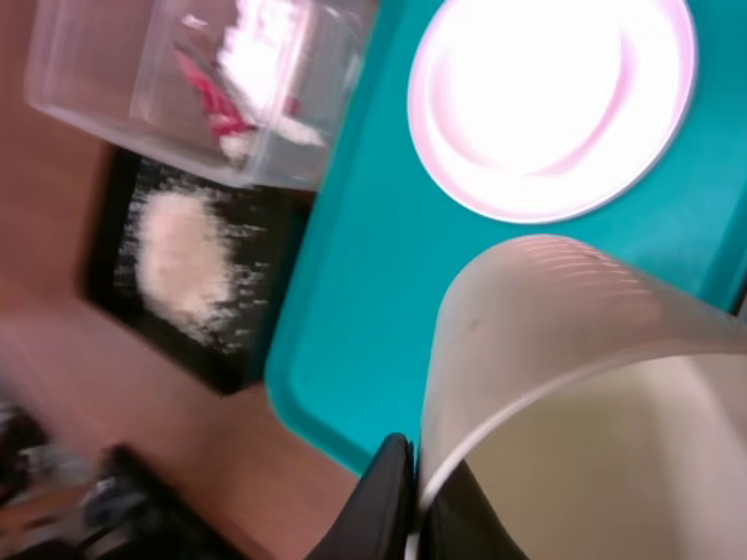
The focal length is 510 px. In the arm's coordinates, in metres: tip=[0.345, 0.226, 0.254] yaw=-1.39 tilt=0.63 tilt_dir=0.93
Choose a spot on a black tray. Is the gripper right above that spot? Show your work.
Black tray: pixel (226, 360)
Where the gripper would land: (597, 338)
Error right in the picture ≈ -0.336 m
Error up in the picture ≈ -0.038 m
Picture right, in the arm's axes = (cos(yaw), sin(yaw)) = (cos(-1.39), sin(-1.39)) = (0.180, -0.984)
Picture up, in the arm's axes = (-sin(yaw), cos(yaw)) = (0.984, 0.180)
Move = error right × picture right + error up × picture up = -0.336 × (0.180, -0.984) + (-0.038) × (0.984, 0.180) = (-0.098, 0.324) m
Target = tip + move = (0.345, 0.226) + (-0.098, 0.324) = (0.247, 0.550) m
Length of the move = √((-0.098)² + 0.324²) = 0.338 m
Lined up (within 0.02 m)? 0.338 ≥ 0.02, so no
